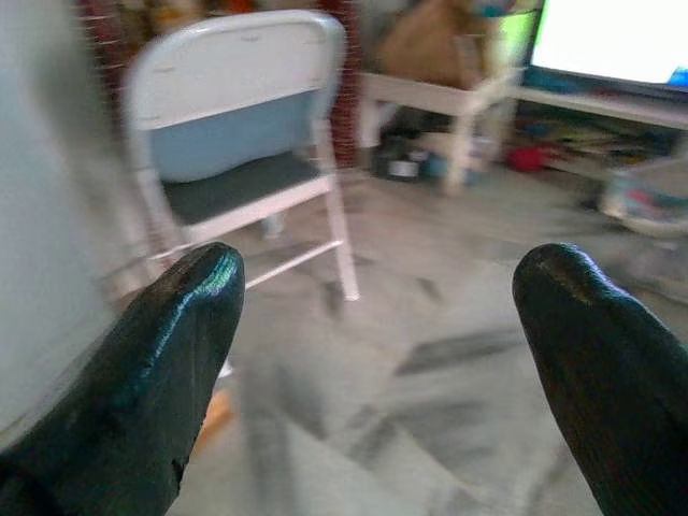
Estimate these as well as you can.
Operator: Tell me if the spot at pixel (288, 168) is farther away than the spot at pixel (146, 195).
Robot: yes
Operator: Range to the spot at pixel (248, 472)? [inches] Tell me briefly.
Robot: It's roughly 33.4 inches from the lens.
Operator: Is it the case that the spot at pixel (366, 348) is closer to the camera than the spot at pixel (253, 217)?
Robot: no
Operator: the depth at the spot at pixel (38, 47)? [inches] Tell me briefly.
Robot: 34.4 inches or so.
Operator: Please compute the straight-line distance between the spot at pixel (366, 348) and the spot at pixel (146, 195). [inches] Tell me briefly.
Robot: Straight line: 23.9 inches.
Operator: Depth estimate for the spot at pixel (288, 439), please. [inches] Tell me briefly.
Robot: It's about 35.2 inches away.
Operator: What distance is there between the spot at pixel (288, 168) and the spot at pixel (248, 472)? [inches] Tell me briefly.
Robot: That's roughly 25.4 inches.
